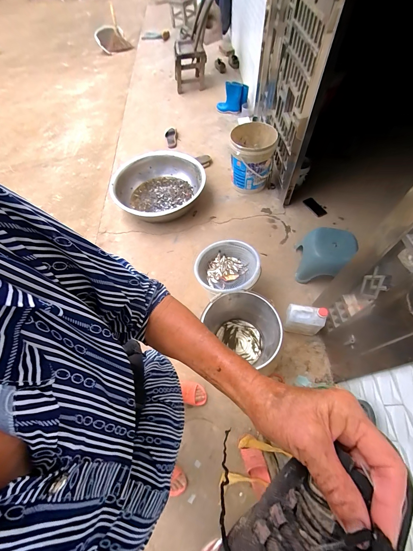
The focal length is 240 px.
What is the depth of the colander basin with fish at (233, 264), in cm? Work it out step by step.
Opposite edges: (193, 267), (261, 267)
Real size ≈ 33.4 cm
Apparent size = 261 − 193 = 68 px
Distance from the camera = focal length × real size / apparent size = 240 × 33.4 / 68 = 117.9 cm
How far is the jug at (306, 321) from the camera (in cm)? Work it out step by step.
Opposite edges: (285, 317), (325, 323)
Real size ≈ 19.4 cm
Apparent size = √((325 − 285)² + (323 − 317)²) = 40 px
Distance from the camera = focal length × real size / apparent size = 240 × 19.4 / 40 = 116.4 cm
